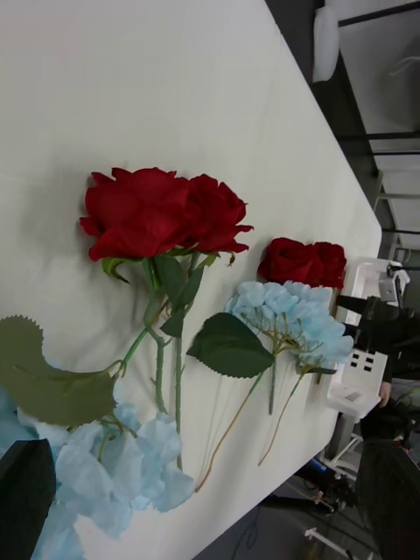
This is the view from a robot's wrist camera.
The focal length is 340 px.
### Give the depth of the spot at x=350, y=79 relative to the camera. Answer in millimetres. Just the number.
2554

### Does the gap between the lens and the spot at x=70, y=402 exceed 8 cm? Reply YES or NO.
YES

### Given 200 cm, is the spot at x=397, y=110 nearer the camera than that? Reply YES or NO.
NO

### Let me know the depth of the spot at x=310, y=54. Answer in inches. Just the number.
80.9

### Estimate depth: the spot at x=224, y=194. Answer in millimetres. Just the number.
300

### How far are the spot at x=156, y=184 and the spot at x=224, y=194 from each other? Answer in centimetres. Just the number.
9.0

